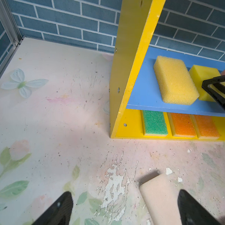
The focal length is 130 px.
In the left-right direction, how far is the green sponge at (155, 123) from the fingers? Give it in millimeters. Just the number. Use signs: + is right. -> 96
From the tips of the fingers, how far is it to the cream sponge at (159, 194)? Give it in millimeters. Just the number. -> 263
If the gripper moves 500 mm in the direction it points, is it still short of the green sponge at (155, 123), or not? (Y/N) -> N
